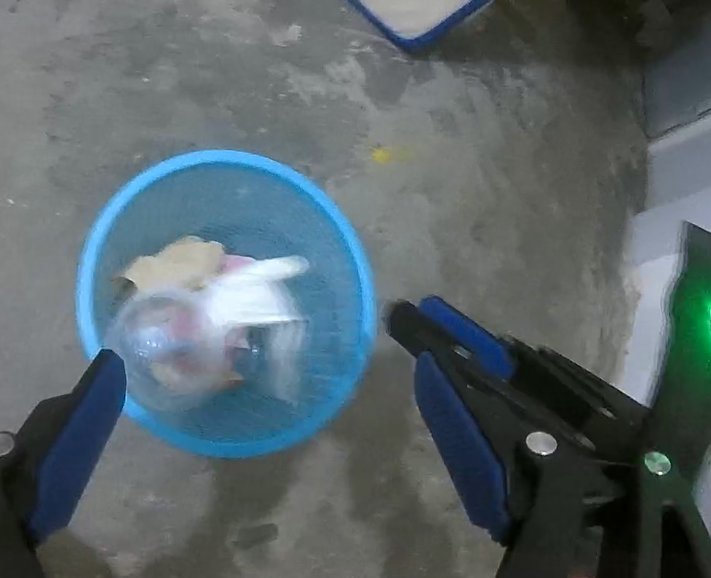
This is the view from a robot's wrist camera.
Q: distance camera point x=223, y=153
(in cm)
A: about 35.2 centimetres
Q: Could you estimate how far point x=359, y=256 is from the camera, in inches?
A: about 16.0 inches
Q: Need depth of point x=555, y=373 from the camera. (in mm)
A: about 196 millimetres
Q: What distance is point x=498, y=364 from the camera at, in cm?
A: about 20.3 centimetres
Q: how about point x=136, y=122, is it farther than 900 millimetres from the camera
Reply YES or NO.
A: NO
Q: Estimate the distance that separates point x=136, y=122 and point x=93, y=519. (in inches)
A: about 20.5 inches
